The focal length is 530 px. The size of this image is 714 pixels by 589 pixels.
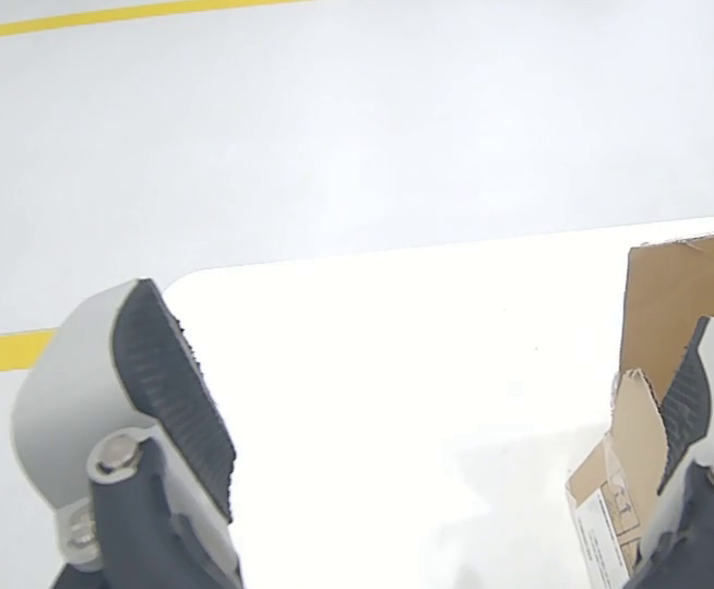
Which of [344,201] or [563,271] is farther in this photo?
[344,201]

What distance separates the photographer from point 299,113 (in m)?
1.680

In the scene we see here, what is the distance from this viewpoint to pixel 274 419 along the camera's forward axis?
19.85 inches

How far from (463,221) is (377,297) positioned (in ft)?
2.887

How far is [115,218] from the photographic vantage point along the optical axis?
1524 millimetres

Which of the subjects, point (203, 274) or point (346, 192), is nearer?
point (203, 274)

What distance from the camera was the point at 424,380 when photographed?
501 millimetres

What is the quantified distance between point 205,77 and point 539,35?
3.855 ft

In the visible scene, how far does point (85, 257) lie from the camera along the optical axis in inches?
57.63

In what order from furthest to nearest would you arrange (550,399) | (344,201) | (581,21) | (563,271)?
(581,21), (344,201), (563,271), (550,399)

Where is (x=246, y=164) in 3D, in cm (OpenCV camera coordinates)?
(-32.1, -38.2, 158.4)

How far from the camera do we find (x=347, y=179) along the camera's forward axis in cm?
150.6

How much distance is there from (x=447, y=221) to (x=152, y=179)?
866mm

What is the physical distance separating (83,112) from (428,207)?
1.198 m

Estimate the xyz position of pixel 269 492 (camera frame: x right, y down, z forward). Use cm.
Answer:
(-7.7, 17.4, 46.9)

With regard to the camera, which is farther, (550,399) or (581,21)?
(581,21)

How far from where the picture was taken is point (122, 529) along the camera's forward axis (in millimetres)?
84

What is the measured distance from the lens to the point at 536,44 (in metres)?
1.759

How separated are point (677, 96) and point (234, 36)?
5.104 ft

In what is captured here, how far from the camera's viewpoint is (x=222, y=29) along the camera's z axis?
1974mm

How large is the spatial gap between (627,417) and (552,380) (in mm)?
200

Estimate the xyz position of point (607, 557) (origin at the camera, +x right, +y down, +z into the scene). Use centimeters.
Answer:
(18.2, 19.4, 35.3)

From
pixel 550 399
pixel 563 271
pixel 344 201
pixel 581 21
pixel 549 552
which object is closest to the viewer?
pixel 549 552
